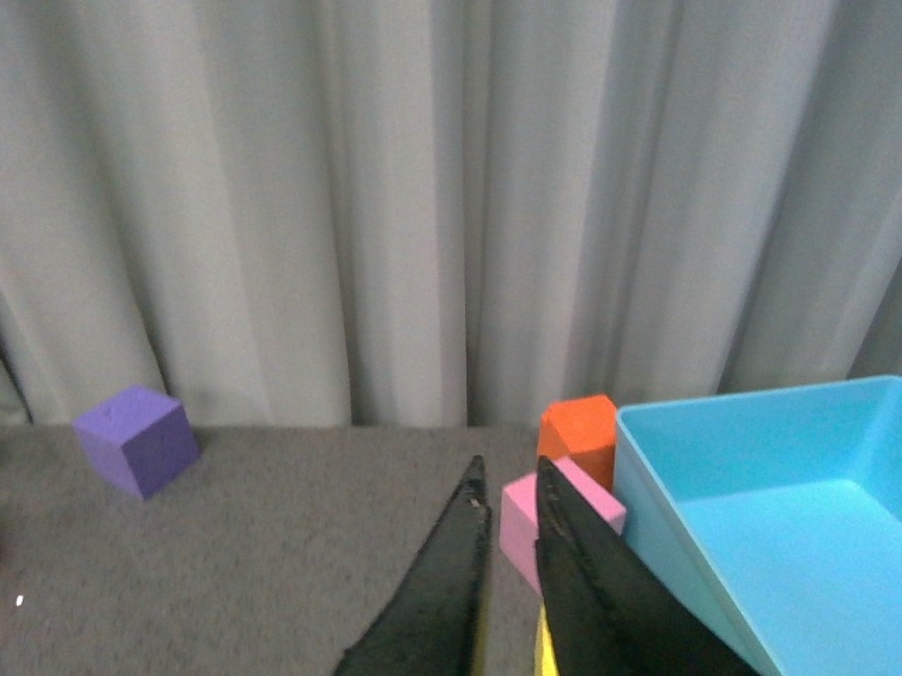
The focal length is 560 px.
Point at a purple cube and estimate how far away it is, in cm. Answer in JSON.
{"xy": [136, 437], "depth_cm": 43.6}
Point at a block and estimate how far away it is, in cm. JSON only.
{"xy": [578, 428], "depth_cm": 43.9}
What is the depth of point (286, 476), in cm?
48.1
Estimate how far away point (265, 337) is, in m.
0.484
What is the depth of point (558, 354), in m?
0.521
